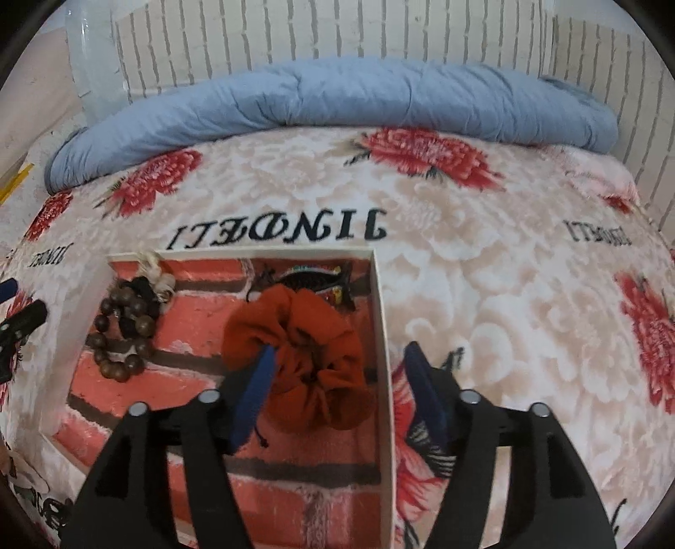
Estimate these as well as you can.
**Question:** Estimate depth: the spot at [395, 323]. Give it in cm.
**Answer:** ~21.6 cm

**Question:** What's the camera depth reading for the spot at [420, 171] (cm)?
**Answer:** ~36.8 cm

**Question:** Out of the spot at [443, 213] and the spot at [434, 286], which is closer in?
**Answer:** the spot at [434, 286]

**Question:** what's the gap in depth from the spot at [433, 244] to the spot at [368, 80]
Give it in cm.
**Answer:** ~19.4 cm

